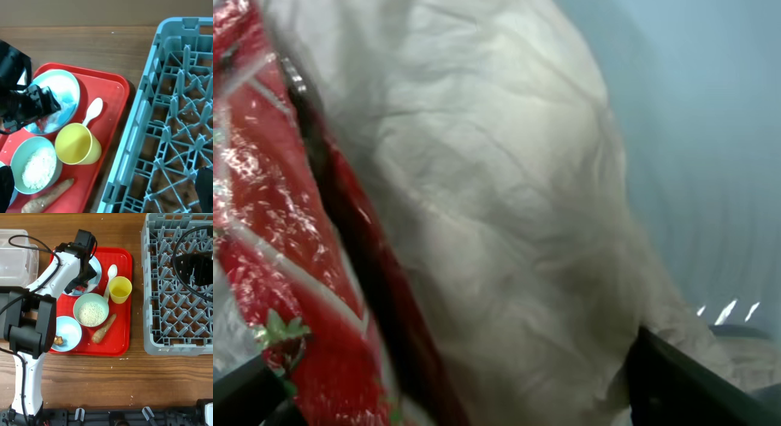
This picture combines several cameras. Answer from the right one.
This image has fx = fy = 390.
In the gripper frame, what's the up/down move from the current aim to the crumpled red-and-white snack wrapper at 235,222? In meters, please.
Up by 0.042 meters
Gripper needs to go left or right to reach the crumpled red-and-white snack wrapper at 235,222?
Left
